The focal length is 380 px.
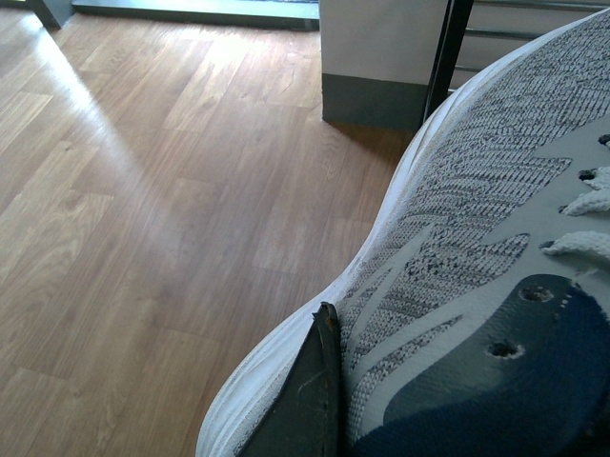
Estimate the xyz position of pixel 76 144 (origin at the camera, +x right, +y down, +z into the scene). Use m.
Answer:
(-0.530, -0.206, 0.876)

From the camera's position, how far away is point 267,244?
664mm

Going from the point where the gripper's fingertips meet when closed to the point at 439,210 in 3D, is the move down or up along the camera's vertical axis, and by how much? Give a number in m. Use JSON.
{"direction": "up", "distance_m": 0.027}

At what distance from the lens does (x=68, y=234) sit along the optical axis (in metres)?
0.72

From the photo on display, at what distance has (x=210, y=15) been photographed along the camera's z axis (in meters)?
1.12

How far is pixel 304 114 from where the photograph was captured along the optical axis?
0.86 meters

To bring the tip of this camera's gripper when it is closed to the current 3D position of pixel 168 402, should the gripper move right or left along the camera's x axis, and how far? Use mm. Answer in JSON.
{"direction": "left", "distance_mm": 205}

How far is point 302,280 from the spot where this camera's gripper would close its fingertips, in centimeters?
52.0

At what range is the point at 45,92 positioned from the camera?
1014mm

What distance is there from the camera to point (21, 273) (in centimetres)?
68.3

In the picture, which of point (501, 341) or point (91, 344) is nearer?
point (501, 341)

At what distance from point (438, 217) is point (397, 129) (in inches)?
29.99

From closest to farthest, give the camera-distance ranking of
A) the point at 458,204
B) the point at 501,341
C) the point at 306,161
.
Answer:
the point at 501,341
the point at 458,204
the point at 306,161

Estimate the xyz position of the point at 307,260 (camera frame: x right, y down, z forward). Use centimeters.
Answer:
(0.4, 4.7, 63.9)

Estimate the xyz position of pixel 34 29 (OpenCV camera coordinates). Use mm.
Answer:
(-882, -665, 1232)

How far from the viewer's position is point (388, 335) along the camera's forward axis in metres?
0.08

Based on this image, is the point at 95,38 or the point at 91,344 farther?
the point at 95,38

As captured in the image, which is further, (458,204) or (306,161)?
(306,161)

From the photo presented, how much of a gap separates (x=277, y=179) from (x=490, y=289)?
2.275 feet

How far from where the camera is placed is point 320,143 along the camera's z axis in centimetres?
79.8

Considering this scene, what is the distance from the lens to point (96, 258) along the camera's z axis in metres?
0.69

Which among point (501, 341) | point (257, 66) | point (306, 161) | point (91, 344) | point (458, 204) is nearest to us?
point (501, 341)

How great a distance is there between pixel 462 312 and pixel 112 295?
0.68 meters

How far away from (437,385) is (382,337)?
1.8 cm

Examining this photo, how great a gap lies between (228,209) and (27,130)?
61.3 cm

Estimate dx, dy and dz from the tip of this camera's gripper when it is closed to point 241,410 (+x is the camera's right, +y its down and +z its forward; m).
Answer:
(-0.028, 0.033, 0.014)

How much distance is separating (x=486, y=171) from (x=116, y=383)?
0.62 meters
